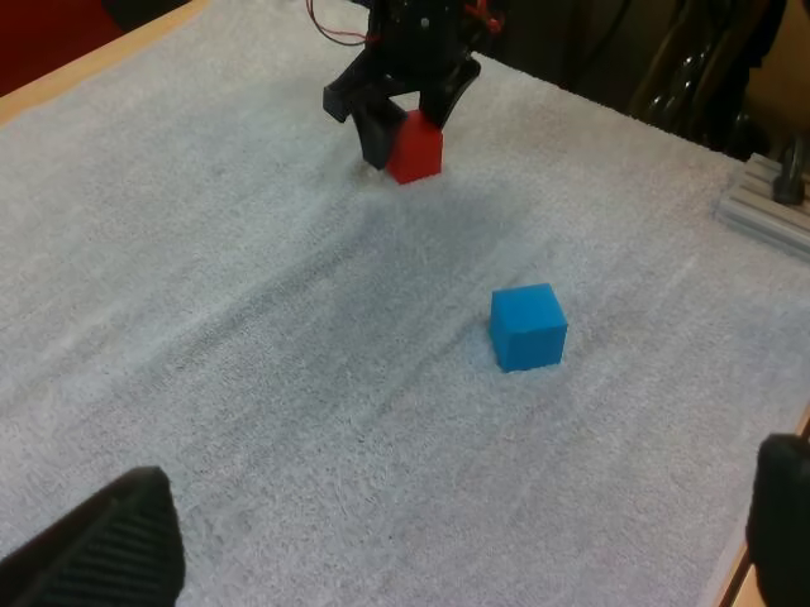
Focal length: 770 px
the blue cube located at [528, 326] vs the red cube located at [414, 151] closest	the blue cube
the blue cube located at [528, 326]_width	52 millimetres
